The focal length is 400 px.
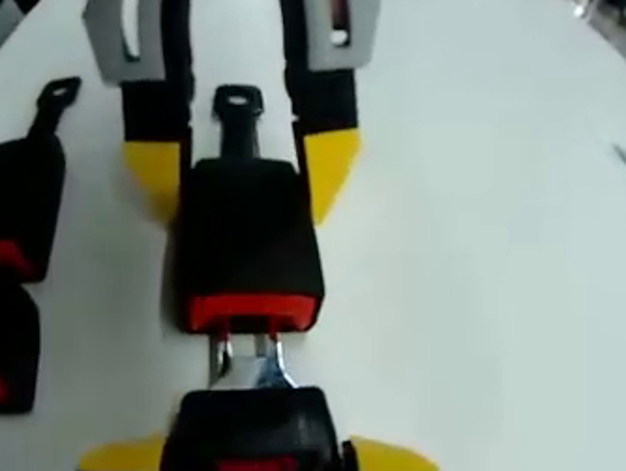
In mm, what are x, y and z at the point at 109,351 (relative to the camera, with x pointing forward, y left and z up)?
(132, 76, -44)

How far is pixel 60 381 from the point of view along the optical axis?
0.394ft

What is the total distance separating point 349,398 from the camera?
0.143 metres

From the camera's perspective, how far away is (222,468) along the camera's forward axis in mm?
95

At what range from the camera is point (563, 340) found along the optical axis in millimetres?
182

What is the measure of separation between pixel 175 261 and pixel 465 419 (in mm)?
141

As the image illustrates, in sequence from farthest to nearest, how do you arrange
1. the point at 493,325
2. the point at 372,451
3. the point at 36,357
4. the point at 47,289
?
the point at 493,325
the point at 47,289
the point at 36,357
the point at 372,451

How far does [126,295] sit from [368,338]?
0.101 metres

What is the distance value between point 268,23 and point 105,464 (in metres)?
0.329

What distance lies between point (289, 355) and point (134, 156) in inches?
3.75

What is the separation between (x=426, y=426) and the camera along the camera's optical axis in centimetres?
14.2

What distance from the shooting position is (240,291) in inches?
4.93

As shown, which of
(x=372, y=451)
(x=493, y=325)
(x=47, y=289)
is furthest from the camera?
(x=493, y=325)

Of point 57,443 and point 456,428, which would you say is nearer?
point 57,443

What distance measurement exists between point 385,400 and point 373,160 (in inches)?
5.12

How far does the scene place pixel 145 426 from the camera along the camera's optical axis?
12.0cm

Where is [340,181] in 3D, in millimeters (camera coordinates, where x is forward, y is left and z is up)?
(152, -11, 21)

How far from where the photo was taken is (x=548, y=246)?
0.218m

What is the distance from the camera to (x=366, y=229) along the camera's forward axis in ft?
0.626

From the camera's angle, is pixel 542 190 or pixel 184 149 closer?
pixel 184 149

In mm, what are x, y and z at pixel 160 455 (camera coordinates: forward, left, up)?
(84, 37, -56)

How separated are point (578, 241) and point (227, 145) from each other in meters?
0.234

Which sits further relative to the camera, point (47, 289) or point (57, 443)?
point (47, 289)
